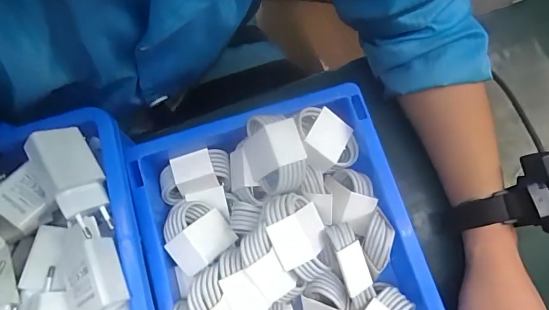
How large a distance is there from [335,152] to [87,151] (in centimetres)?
19.7

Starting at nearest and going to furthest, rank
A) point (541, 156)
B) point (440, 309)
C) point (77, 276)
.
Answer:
point (77, 276), point (440, 309), point (541, 156)

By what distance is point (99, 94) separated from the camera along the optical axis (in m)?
0.317

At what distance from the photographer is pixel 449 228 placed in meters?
0.366

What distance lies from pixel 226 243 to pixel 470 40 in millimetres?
279

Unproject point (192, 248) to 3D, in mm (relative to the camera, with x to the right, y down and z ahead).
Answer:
(-64, 74, 305)

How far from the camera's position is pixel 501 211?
330 mm

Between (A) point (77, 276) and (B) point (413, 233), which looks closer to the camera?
(A) point (77, 276)

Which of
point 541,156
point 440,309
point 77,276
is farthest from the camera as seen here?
point 541,156

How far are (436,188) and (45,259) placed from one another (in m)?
0.345

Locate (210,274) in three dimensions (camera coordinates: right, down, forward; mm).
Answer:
(-48, 89, 290)

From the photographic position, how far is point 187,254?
1.007 feet

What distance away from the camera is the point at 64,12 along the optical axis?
22.0cm

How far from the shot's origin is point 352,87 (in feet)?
1.106

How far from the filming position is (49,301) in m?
0.268

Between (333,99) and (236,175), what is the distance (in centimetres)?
10.7

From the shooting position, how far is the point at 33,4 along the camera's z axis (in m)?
0.205

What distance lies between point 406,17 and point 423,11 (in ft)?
0.048

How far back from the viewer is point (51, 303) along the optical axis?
0.877 ft

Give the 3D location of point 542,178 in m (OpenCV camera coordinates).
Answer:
(0.221, 0.020, 0.319)

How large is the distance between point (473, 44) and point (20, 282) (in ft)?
1.352

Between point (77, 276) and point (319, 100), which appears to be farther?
point (319, 100)

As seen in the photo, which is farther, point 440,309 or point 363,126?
point 363,126
